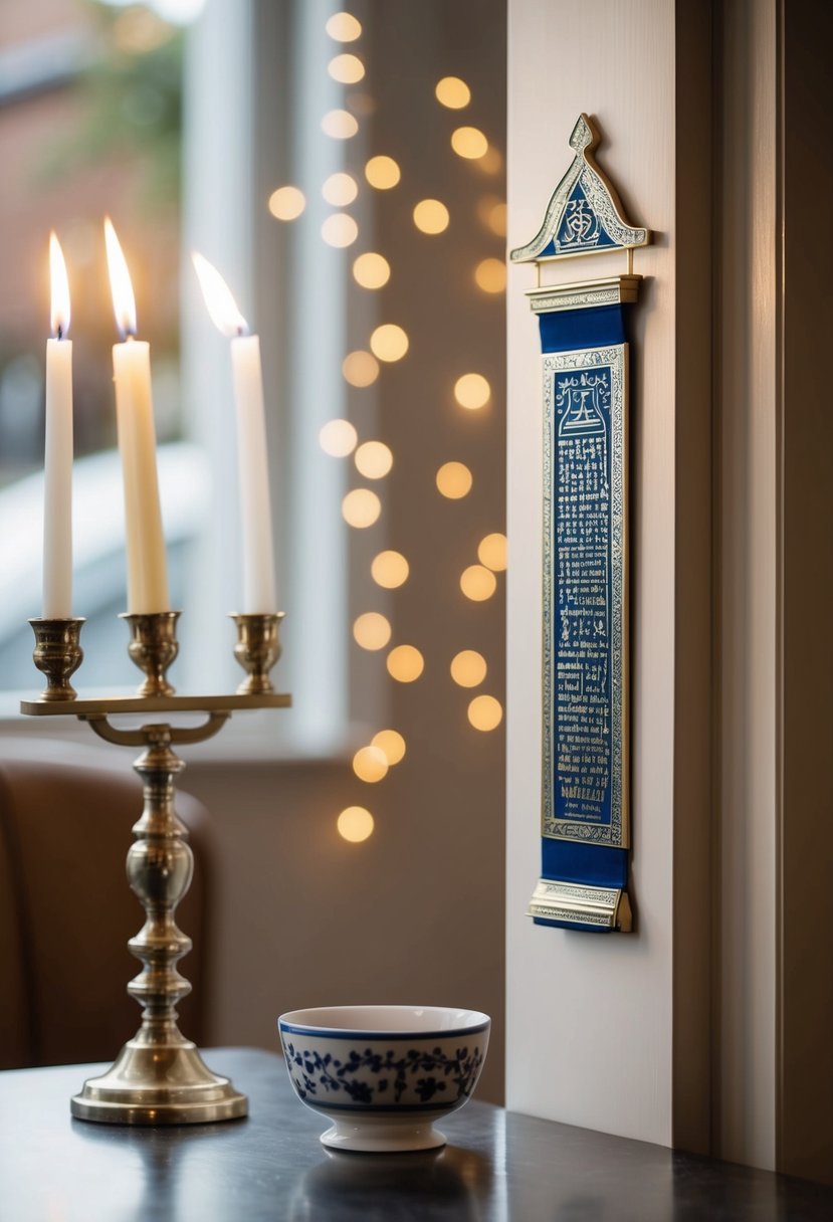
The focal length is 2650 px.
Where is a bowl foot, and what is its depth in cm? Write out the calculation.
Pixel: (383, 1135)
Edge pixels: (322, 1135), (442, 1135)
Size in pixels = 442 - 322 = 120 px
Actual size: about 6.3 cm
Depth = focal length * actual size / size in pixels = 2650 * 6.3 / 120 = 139.1 cm
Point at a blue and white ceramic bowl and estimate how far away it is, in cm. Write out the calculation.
Pixel: (385, 1069)
Edge pixels: (289, 1072), (480, 1067)
Size in pixels = sqrt((480 - 289)^2 + (1072 - 1067)^2) = 191 px
Actual size: about 9.8 cm
Depth = focal length * actual size / size in pixels = 2650 * 9.8 / 191 = 136.0 cm
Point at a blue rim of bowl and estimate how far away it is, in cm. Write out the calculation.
Pixel: (380, 1035)
Edge pixels: (277, 1028), (485, 1030)
Size in pixels = sqrt((485 - 277)^2 + (1030 - 1028)^2) = 208 px
Actual size: about 10.6 cm
Depth = focal length * actual size / size in pixels = 2650 * 10.6 / 208 = 135.0 cm
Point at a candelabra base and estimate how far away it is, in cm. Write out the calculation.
Pixel: (159, 1089)
Edge pixels: (72, 1098), (244, 1095)
Size in pixels = sqrt((244 - 72)^2 + (1098 - 1095)^2) = 172 px
Actual size: about 9.4 cm
Depth = focal length * actual size / size in pixels = 2650 * 9.4 / 172 = 144.8 cm
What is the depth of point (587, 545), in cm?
148.9
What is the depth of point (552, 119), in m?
1.529
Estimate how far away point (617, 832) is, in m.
1.463
